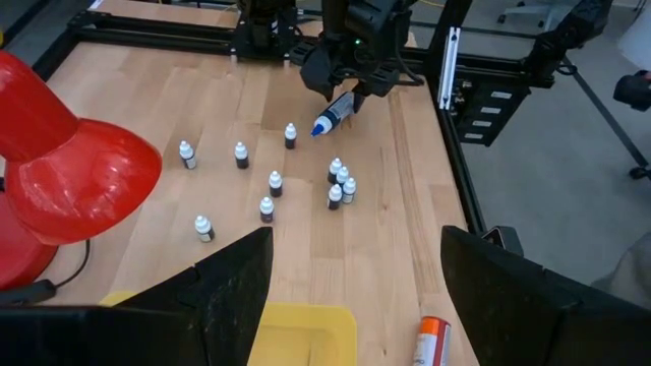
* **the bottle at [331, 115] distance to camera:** 0.514 meters
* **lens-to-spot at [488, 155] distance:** 1.765 meters
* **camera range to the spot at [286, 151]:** 0.543 meters
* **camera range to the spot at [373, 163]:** 0.549 meters
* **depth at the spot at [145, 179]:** 0.284 meters
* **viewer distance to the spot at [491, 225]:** 1.490 meters
